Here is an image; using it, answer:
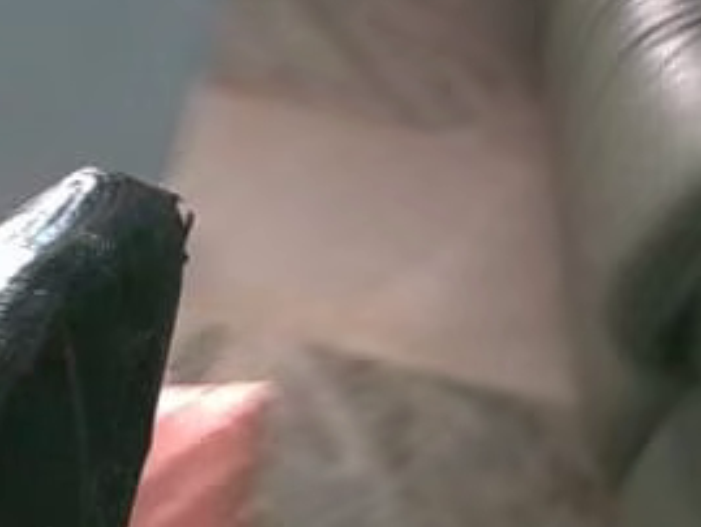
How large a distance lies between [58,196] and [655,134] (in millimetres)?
640

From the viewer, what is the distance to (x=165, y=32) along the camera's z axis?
457mm

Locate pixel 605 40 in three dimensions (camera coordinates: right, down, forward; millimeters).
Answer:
(198, -171, 790)

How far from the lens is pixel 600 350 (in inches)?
33.23

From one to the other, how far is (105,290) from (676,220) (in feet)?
1.981

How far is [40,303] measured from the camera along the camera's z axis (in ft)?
0.246

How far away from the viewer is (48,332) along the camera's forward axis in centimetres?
7.3

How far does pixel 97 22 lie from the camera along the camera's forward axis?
45.4 centimetres

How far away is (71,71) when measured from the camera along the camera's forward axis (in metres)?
0.469

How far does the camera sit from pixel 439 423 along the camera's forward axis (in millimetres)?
1004

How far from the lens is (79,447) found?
80mm

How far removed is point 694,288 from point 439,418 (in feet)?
1.295

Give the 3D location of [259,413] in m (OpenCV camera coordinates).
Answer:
(-0.044, 0.075, 0.565)

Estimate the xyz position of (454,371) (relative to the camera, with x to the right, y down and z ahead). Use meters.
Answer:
(0.104, 0.102, 1.038)

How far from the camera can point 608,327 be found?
75.7cm
